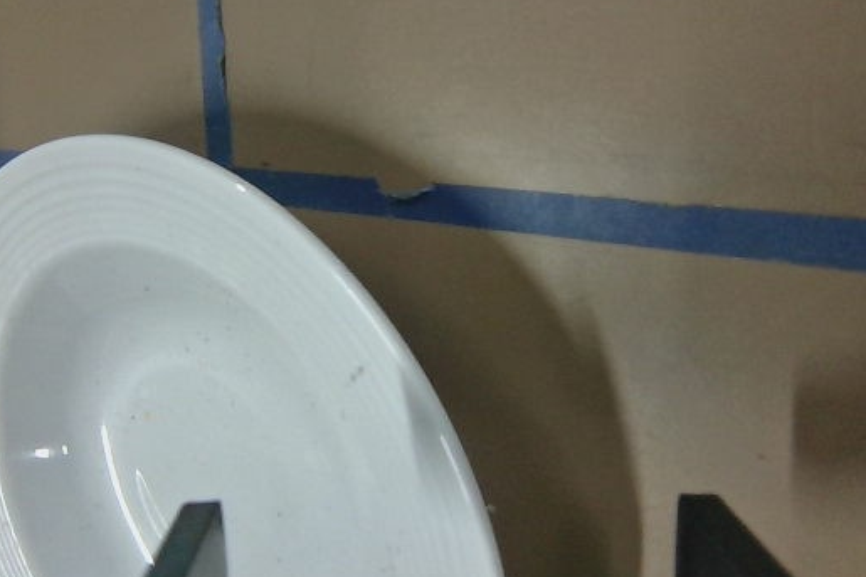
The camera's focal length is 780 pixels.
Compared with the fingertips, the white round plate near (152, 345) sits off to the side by 8.6 centimeters left.
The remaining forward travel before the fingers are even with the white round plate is 8.8 centimeters.
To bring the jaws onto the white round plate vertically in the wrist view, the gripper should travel 1.4 centimeters up.
